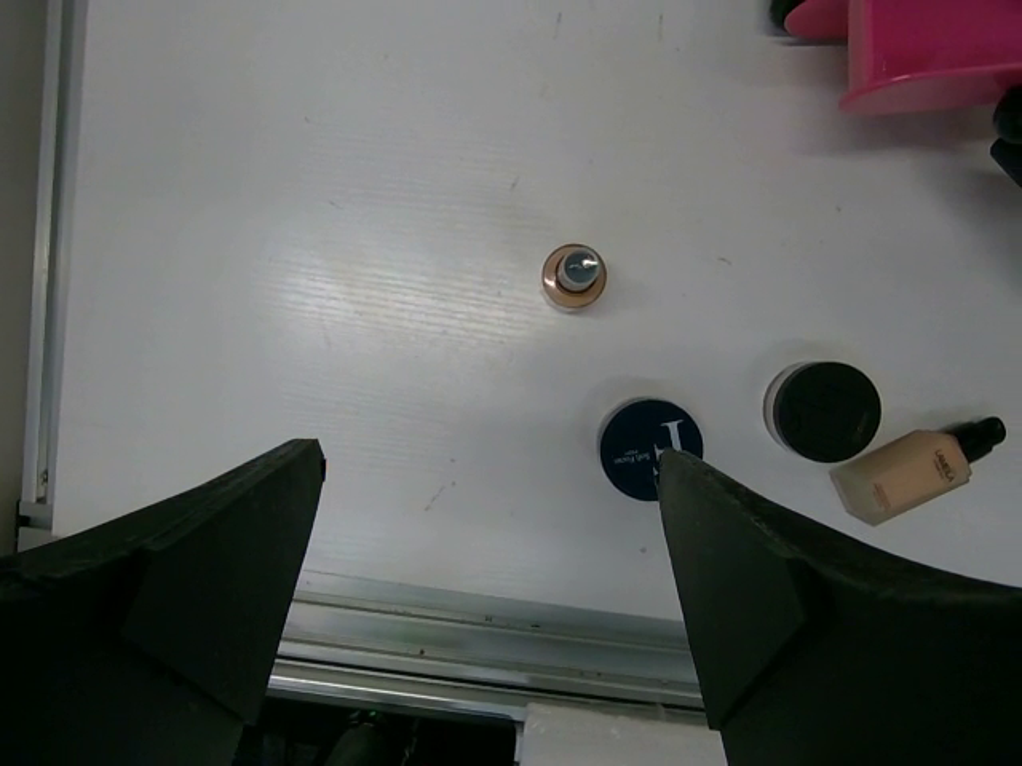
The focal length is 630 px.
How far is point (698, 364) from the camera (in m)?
0.402
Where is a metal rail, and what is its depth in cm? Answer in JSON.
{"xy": [479, 639], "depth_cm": 42.8}
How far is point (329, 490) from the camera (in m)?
0.418
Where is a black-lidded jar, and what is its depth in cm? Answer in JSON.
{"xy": [823, 410], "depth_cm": 37.6}
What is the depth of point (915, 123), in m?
0.386
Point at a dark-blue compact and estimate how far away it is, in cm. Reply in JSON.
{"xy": [644, 450], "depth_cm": 38.2}
